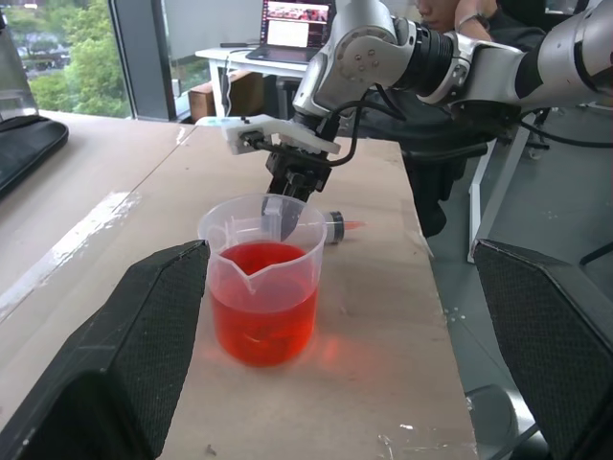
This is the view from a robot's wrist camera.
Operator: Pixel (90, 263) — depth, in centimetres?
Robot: 36.1
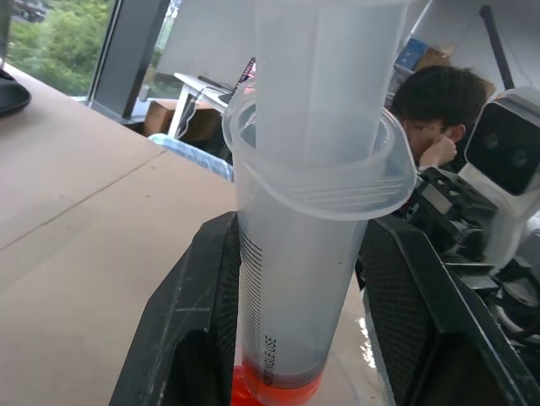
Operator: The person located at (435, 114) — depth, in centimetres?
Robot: 84.6
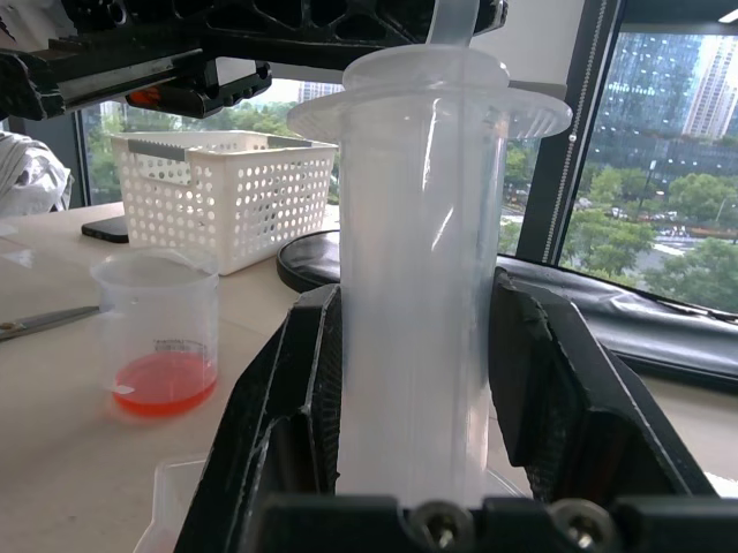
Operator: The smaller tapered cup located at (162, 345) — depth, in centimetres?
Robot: 26.6
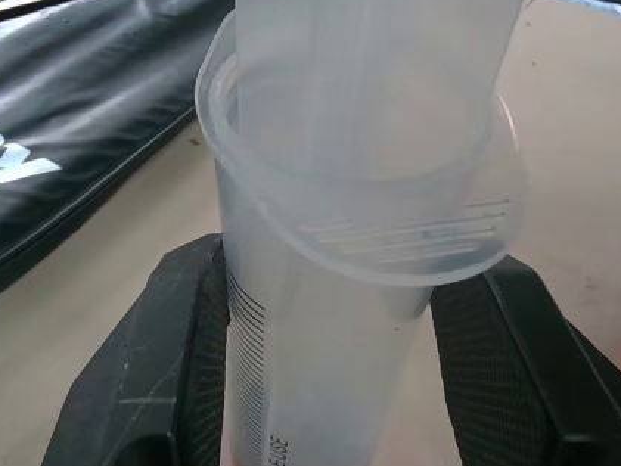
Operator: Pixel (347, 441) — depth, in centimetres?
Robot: 10.3
